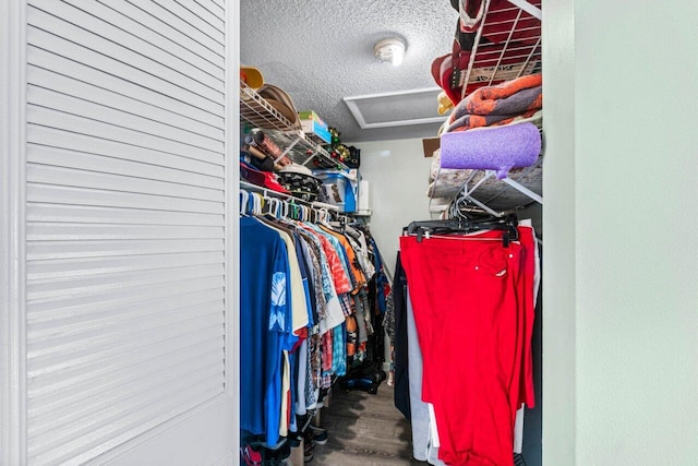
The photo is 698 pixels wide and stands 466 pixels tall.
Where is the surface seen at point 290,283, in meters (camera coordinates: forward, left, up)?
(1.38, 0.24, -0.21)

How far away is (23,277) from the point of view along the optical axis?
0.48 meters

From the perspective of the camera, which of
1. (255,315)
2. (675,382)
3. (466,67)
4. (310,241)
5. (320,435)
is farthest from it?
(320,435)

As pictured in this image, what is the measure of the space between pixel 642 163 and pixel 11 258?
35.0 inches

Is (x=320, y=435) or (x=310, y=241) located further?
(x=320, y=435)

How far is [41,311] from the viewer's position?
0.50m

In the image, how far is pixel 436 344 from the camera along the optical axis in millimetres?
1201

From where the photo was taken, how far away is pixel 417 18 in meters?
1.43

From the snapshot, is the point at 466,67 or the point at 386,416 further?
the point at 386,416

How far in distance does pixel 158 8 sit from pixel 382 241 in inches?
110

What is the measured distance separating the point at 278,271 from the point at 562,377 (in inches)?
40.8

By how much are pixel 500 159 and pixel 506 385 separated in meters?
0.81

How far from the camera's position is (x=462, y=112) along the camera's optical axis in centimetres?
93

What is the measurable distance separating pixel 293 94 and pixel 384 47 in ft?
2.48

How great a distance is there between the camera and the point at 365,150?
333cm

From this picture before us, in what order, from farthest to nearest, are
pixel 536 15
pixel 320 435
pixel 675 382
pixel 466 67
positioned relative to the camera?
pixel 320 435
pixel 466 67
pixel 536 15
pixel 675 382

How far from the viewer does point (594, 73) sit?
0.48 meters

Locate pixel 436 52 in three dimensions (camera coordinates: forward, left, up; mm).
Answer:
(1691, -445, 912)

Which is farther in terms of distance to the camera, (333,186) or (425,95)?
(333,186)

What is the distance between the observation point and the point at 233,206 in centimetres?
90

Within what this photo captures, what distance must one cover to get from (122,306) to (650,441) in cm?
87

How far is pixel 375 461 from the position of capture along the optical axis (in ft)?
6.23

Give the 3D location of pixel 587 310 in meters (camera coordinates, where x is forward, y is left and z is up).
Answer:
(0.49, -0.35, -0.11)
